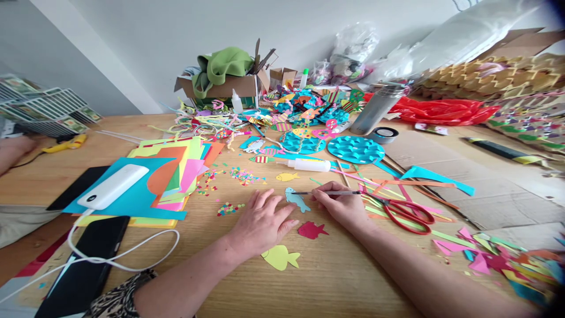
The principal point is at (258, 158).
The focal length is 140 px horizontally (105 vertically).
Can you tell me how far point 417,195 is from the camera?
311 millimetres

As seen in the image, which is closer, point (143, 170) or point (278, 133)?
point (143, 170)

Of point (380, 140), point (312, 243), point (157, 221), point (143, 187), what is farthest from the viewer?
point (380, 140)

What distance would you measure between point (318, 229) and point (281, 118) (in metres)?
0.398

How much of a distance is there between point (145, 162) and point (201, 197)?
25.0cm

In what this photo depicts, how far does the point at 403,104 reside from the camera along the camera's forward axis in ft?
1.746

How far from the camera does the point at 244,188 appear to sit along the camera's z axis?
0.350 metres

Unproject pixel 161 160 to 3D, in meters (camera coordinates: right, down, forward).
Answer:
(-0.299, 0.009, 0.426)

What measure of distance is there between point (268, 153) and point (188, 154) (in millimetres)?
251

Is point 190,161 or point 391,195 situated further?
point 190,161

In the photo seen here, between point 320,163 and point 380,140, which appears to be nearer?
point 320,163

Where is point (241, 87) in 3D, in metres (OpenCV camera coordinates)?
(-0.067, -0.376, 0.556)

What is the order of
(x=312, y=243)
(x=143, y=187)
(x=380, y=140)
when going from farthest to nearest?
(x=380, y=140)
(x=143, y=187)
(x=312, y=243)

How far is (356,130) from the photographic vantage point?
1.562ft

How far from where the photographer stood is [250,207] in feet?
0.916

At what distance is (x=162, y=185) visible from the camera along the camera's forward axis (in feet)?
1.177

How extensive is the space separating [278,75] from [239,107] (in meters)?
0.358

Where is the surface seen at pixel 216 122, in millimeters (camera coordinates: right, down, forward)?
(-154, -180, 515)

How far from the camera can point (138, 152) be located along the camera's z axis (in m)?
0.469

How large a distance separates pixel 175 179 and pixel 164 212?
104mm

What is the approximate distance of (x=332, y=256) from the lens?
23.7 centimetres

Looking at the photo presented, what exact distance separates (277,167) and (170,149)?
14.32 inches

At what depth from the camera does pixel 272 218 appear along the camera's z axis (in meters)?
0.247
